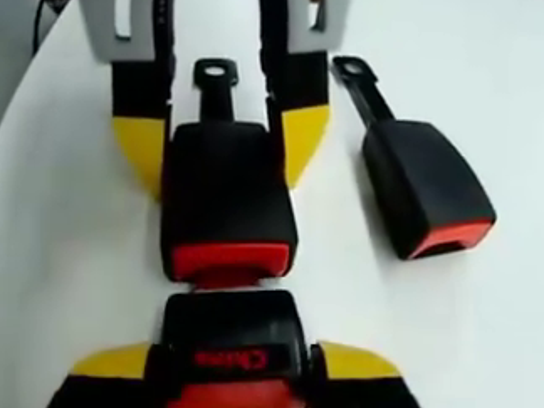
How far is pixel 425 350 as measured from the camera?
0.137 meters

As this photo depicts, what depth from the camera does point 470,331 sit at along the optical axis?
143 mm

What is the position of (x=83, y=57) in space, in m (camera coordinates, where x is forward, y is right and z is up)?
(0.214, -0.133, 0.106)

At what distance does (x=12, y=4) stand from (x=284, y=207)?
0.935 ft

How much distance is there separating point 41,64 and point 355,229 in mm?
240

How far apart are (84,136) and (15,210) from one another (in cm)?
5.7

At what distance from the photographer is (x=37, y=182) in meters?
0.154

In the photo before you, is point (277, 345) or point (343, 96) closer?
point (277, 345)

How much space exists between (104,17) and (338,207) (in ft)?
0.429

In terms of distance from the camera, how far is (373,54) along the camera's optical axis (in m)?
0.258

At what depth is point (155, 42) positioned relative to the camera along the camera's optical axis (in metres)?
0.110

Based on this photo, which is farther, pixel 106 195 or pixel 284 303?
pixel 106 195

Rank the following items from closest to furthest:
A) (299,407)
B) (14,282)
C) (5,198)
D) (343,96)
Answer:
1. (299,407)
2. (14,282)
3. (5,198)
4. (343,96)

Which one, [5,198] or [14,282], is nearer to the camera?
[14,282]

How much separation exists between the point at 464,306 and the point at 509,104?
0.210 meters

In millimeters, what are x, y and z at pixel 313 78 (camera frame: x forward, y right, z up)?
(131, 17, 48)

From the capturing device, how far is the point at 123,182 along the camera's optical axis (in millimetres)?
162

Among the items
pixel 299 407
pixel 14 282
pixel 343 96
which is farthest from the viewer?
pixel 343 96

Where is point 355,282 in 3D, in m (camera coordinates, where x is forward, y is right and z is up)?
(0.150, 0.037, -0.034)

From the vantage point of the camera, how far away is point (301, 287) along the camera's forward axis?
0.479 ft

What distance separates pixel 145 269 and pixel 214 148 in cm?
5.9

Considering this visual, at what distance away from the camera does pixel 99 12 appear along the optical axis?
9.7 centimetres

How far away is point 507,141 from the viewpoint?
0.745 ft
